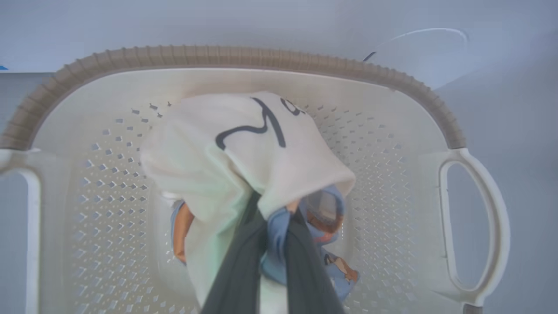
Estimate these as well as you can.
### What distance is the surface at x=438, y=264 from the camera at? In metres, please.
It's 0.178 m away.

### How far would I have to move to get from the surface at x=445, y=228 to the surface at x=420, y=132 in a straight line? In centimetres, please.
About 8.3 cm apart.

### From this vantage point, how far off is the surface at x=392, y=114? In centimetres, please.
Roughly 17.6 cm.

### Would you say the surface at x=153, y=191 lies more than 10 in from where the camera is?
No

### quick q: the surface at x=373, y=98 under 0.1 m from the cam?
No

